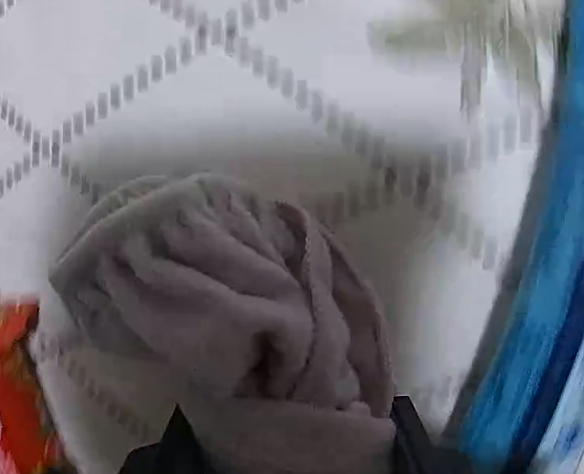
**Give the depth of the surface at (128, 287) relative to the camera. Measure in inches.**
3.5 inches.

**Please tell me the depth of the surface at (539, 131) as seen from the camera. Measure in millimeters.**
120 millimeters.

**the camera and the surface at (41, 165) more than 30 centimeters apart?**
No.

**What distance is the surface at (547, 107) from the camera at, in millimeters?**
118 millimeters.

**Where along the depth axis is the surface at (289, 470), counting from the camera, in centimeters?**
8.7 centimeters.

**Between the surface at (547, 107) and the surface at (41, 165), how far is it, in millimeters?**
158 millimeters.

